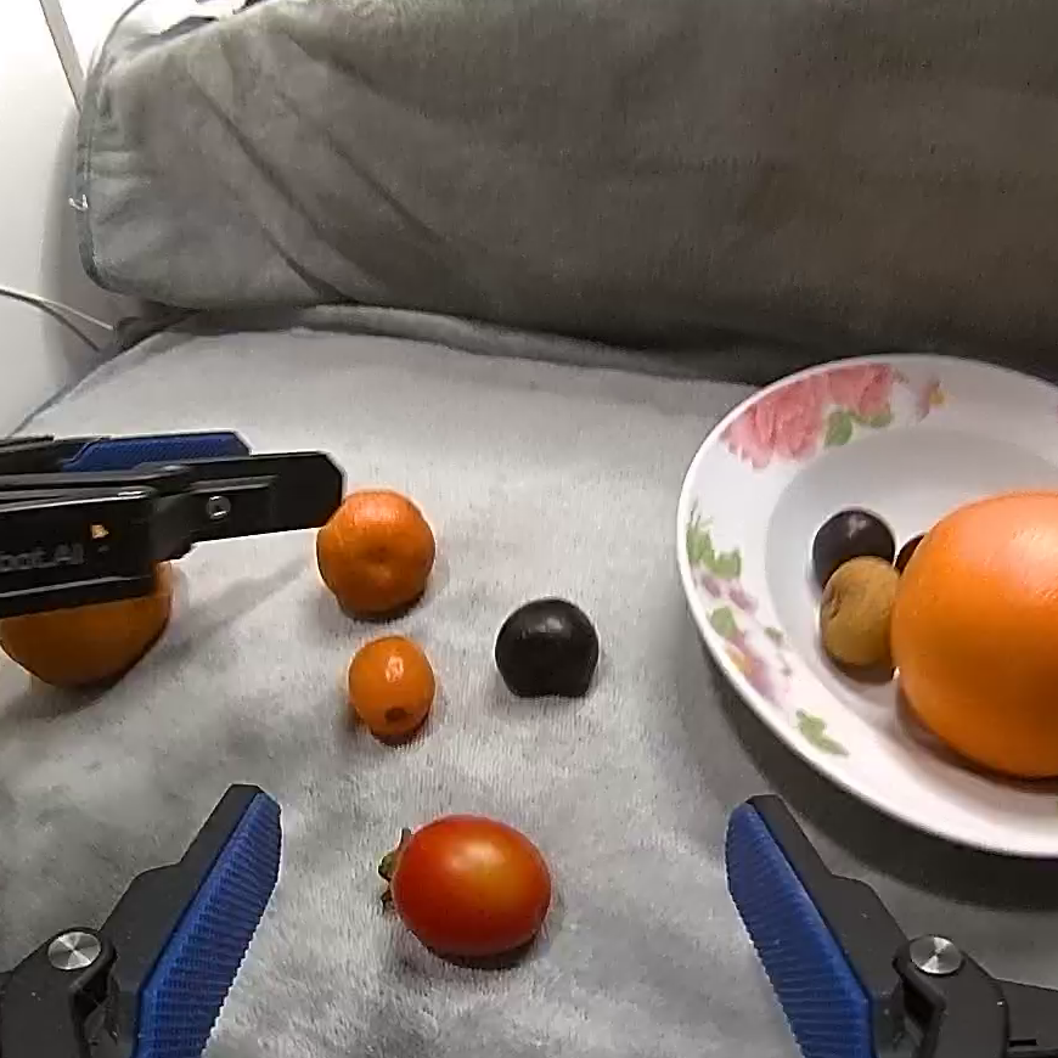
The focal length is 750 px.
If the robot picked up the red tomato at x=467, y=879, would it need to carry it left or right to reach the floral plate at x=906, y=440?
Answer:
right
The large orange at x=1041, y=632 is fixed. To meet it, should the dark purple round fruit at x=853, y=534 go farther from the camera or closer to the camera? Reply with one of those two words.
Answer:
closer
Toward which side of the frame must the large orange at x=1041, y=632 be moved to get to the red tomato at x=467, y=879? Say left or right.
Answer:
left
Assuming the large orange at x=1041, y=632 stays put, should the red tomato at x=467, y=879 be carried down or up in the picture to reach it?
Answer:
up
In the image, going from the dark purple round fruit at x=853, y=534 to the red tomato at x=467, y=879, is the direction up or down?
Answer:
down
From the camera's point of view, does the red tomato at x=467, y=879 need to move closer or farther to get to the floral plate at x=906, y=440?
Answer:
farther
